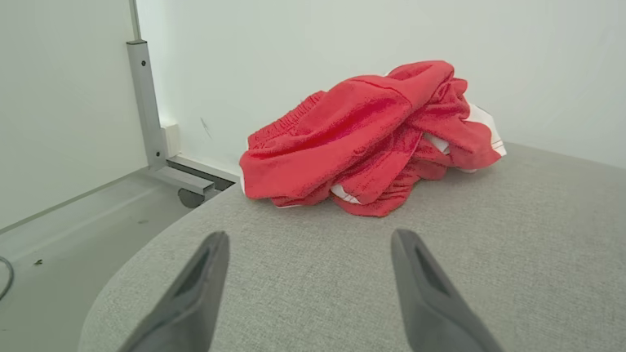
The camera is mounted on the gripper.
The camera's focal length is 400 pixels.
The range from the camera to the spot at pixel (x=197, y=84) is 105 cm.
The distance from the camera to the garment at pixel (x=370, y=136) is 33 cm.
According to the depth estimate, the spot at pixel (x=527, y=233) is 33 cm from the camera.
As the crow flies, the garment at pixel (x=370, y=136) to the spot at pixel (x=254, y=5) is 69 cm.
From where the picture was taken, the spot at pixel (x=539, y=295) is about 27 cm away.
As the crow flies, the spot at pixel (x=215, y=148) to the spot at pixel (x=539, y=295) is 94 cm.
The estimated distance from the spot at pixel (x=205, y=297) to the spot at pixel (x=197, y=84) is 104 cm.
